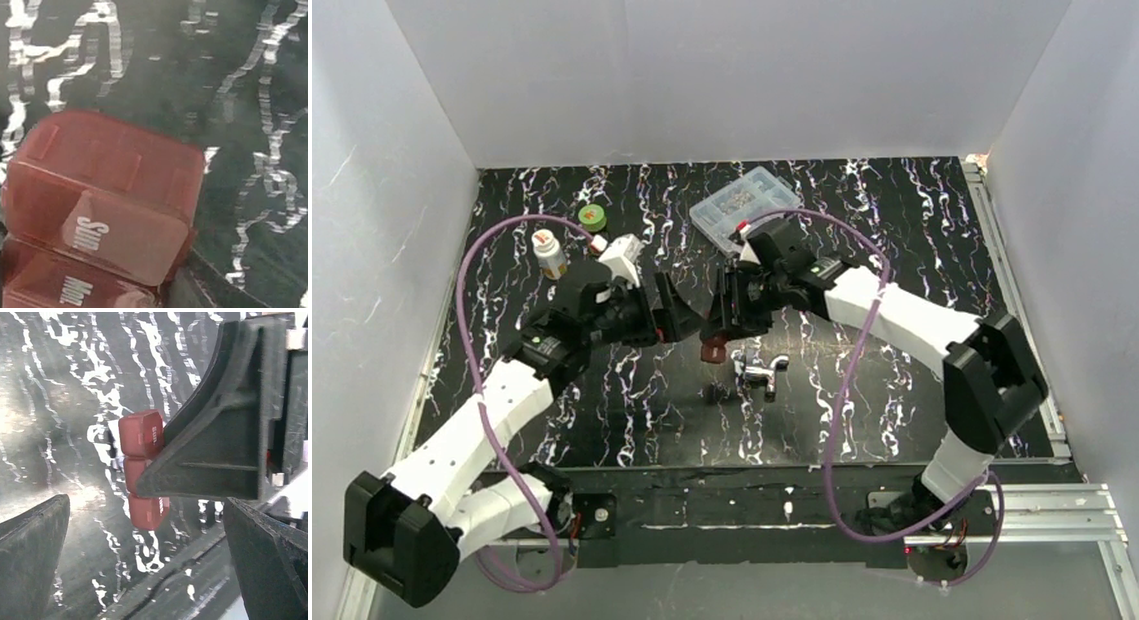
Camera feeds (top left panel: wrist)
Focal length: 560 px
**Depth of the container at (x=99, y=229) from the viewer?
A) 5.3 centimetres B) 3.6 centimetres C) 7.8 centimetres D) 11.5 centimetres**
D

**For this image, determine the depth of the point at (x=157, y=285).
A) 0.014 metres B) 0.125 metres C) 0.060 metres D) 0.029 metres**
B

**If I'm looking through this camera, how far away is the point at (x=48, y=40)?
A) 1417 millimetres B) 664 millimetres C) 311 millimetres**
C

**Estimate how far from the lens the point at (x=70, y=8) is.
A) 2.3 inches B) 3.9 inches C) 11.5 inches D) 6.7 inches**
C

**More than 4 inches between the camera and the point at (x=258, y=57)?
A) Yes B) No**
A

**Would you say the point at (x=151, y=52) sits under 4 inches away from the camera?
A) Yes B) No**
B

